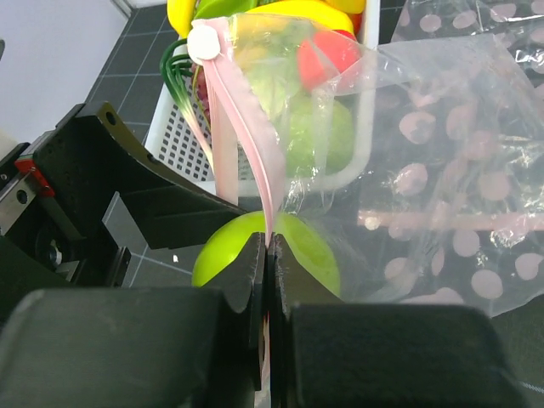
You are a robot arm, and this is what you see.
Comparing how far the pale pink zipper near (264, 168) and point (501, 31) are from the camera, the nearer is the pale pink zipper near (264, 168).
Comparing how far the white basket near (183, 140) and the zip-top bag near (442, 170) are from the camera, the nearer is the zip-top bag.
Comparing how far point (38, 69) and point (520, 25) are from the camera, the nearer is point (520, 25).
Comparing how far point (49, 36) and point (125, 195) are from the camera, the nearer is point (125, 195).
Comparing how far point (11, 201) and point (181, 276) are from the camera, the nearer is point (11, 201).
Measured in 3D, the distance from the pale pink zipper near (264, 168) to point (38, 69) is 73.7 centimetres.
